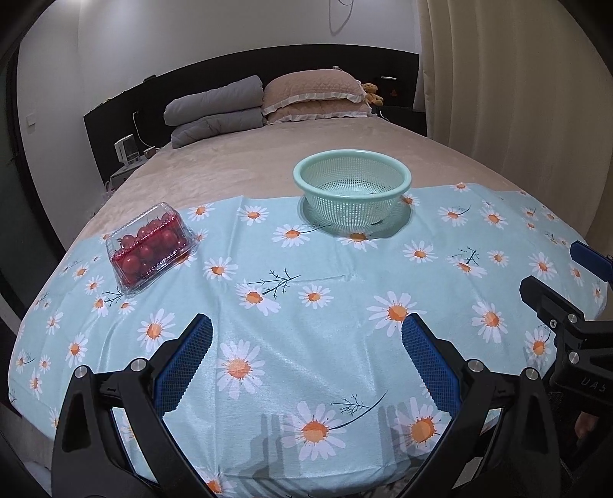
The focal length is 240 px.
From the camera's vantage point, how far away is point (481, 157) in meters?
1.07

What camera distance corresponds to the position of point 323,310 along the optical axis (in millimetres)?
269

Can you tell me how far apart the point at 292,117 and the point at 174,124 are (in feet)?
2.48

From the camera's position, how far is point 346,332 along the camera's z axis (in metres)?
0.24

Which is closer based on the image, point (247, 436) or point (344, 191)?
point (247, 436)

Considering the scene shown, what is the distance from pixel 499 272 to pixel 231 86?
1542mm

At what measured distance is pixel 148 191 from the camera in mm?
656

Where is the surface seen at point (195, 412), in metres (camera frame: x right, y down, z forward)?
(-0.111, 0.163, 0.175)

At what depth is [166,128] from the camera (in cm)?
146.0

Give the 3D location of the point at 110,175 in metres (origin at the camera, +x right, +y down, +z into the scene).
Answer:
(-1.804, -0.684, 1.537)

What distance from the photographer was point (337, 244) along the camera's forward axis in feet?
1.17

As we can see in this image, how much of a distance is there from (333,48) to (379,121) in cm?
85.1

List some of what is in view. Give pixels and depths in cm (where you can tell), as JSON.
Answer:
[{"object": "daisy-print cloth", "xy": [325, 276], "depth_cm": 31.1}, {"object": "small appliance", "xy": [126, 153], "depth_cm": 127.2}, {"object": "mint green mesh basket", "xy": [352, 191]}]

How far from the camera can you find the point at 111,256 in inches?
11.37

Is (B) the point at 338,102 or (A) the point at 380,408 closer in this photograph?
(A) the point at 380,408

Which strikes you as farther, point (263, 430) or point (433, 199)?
point (433, 199)

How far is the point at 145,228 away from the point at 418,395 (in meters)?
0.45

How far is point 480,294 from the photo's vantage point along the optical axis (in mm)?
250
